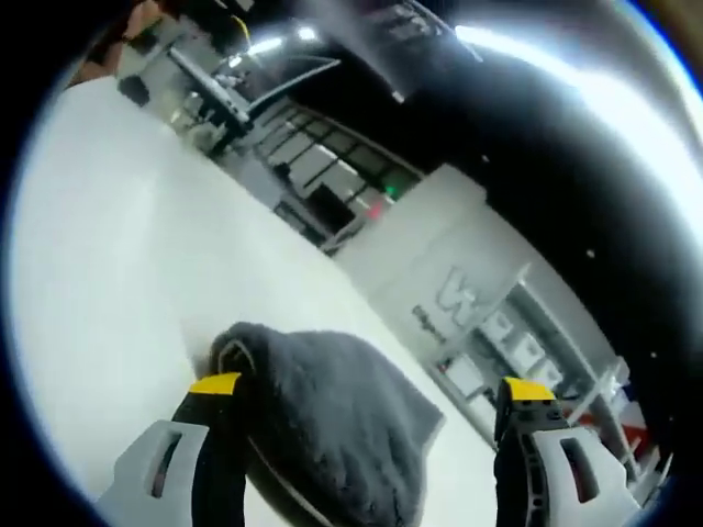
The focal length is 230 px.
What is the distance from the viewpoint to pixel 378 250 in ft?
8.81

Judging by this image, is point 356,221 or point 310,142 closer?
point 356,221

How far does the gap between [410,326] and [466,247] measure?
1.15m

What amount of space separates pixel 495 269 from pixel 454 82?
2.26 meters

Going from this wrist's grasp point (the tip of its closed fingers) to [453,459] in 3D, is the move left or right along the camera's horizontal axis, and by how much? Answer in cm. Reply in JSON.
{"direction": "right", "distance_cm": 15.2}

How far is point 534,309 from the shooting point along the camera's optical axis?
71.42 inches

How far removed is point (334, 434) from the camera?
0.337ft

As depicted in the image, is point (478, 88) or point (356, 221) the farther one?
point (356, 221)

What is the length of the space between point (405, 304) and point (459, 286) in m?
0.66

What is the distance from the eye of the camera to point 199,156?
0.38 meters

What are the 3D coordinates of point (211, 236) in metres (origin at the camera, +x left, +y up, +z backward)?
(0.191, 0.045, -0.237)

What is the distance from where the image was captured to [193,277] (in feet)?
0.53

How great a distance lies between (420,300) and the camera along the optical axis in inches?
103.04

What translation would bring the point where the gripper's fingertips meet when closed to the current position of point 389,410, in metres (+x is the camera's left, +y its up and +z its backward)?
(-0.006, -0.053, -0.033)

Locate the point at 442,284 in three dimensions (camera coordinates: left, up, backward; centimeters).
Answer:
(-86.1, -13.5, -259.1)

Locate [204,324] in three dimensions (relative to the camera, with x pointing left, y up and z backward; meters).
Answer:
(0.121, -0.038, -0.141)

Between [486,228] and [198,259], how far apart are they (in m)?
2.97

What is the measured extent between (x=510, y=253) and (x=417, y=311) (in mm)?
1350

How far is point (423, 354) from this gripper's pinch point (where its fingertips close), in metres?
2.55

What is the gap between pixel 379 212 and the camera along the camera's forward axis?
2784 mm

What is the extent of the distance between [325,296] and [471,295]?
2348mm

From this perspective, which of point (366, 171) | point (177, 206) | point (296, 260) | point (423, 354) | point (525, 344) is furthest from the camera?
point (366, 171)

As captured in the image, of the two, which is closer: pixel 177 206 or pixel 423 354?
pixel 177 206

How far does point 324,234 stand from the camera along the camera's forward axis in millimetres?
2744

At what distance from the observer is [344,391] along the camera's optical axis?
0.14 meters

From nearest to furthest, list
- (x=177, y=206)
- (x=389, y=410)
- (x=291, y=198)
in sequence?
(x=389, y=410)
(x=177, y=206)
(x=291, y=198)

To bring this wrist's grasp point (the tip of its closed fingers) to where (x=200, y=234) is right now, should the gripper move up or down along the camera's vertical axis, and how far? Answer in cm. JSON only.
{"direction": "up", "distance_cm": 10.0}
